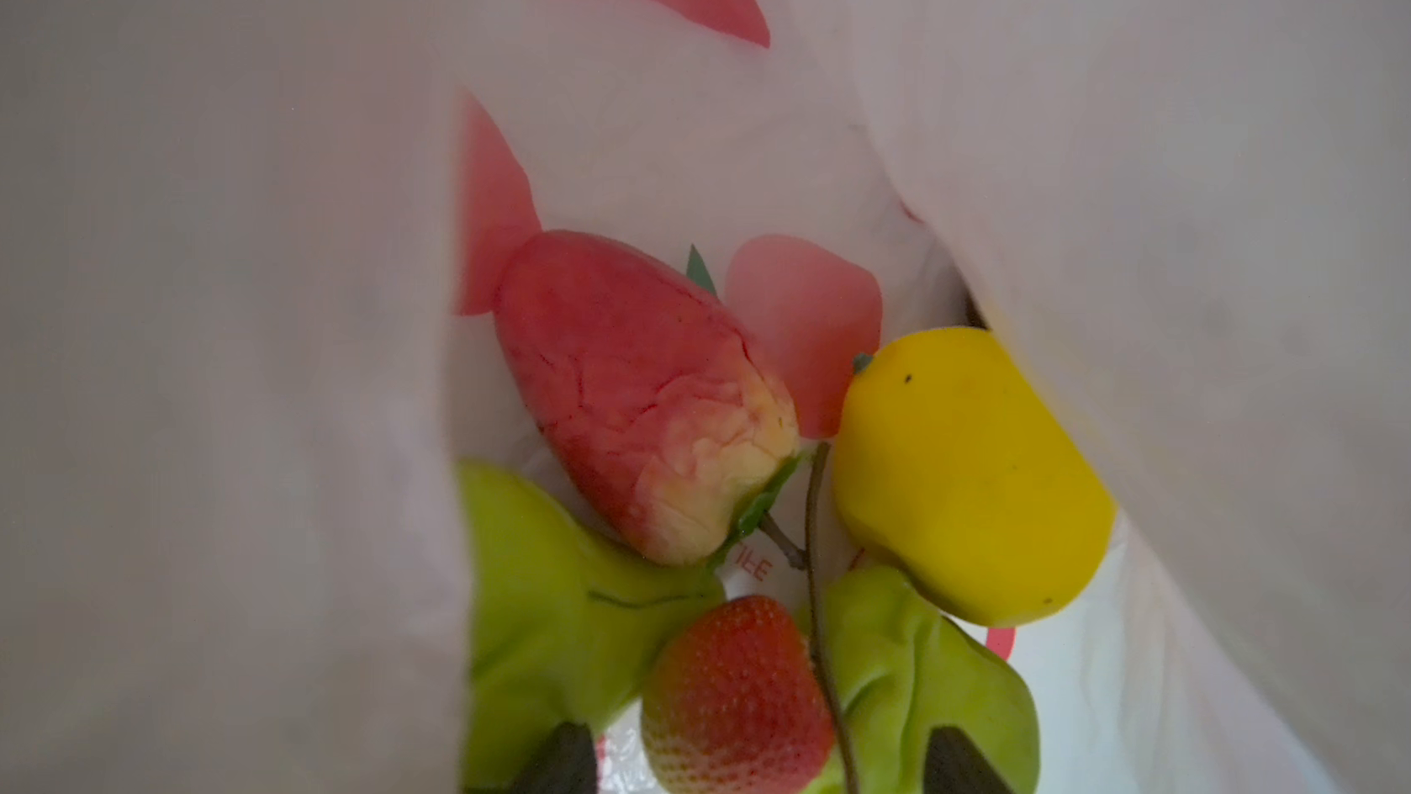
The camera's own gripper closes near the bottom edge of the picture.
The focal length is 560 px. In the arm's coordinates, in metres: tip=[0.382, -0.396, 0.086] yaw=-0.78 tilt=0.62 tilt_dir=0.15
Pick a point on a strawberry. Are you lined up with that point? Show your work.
Strawberry: at (735, 704)
Spot straight below the gripper: (726, 727)
Offset right in the image: about 0.002 m
Offset up in the image: about 0.004 m
Image right, in the arm's axes = (cos(yaw), sin(yaw)) = (cos(-0.78), sin(-0.78)) = (0.711, -0.703)
Image up, in the arm's axes = (-sin(yaw), cos(yaw)) = (0.703, 0.711)
Move = offset right * image right + offset up * image up = 0.002 * (0.711, -0.703) + 0.004 * (0.703, 0.711) = (0.004, 0.001) m
Target = tip + move = (0.382, -0.396) + (0.004, 0.001) = (0.386, -0.395) m
Distance to move = sqrt(0.004^2 + 0.001^2) = 0.004 m
Lined up (within 0.02 m)? 0.004 < 0.02, so yes
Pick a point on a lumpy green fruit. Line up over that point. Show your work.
Lumpy green fruit: at (550, 601)
Spot straight below the gripper: (726, 727)
Offset right in the image: about -0.031 m
Offset up in the image: about 0.024 m
Image right, in the arm's axes = (cos(yaw), sin(yaw)) = (cos(-0.78), sin(-0.78)) = (0.711, -0.703)
Image up, in the arm's axes = (-sin(yaw), cos(yaw)) = (0.703, 0.711)
Move = offset right * image right + offset up * image up = -0.031 * (0.711, -0.703) + 0.024 * (0.703, 0.711) = (-0.005, 0.039) m
Target = tip + move = (0.382, -0.396) + (-0.005, 0.039) = (0.377, -0.357) m
Distance to move = sqrt((-0.005)^2 + 0.039^2) = 0.039 m
Lined up already (within 0.02 m)? 0.039 >= 0.02, so no
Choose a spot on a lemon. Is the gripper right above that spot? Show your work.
Lemon: at (970, 477)
Spot straight below the gripper: (726, 727)
Offset right in the image: about 0.065 m
Offset up in the image: about 0.043 m
Image right, in the arm's axes = (cos(yaw), sin(yaw)) = (cos(-0.78), sin(-0.78)) = (0.711, -0.703)
Image up, in the arm's axes = (-sin(yaw), cos(yaw)) = (0.703, 0.711)
Move = offset right * image right + offset up * image up = 0.065 * (0.711, -0.703) + 0.043 * (0.703, 0.711) = (0.076, -0.015) m
Target = tip + move = (0.382, -0.396) + (0.076, -0.015) = (0.458, -0.411) m
Distance to move = sqrt(0.076^2 + (-0.015)^2) = 0.077 m
Lined up (within 0.02 m)? 0.077 >= 0.02, so no
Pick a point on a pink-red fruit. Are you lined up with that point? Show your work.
Pink-red fruit: at (647, 391)
Spot straight below the gripper: (726, 727)
Offset right in the image: about -0.012 m
Offset up in the image: about 0.061 m
Image right, in the arm's axes = (cos(yaw), sin(yaw)) = (cos(-0.78), sin(-0.78)) = (0.711, -0.703)
Image up, in the arm's axes = (-sin(yaw), cos(yaw)) = (0.703, 0.711)
Move = offset right * image right + offset up * image up = -0.012 * (0.711, -0.703) + 0.061 * (0.703, 0.711) = (0.034, 0.052) m
Target = tip + move = (0.382, -0.396) + (0.034, 0.052) = (0.416, -0.344) m
Distance to move = sqrt(0.034^2 + 0.052^2) = 0.062 m
Lined up (within 0.02 m)? 0.062 >= 0.02, so no
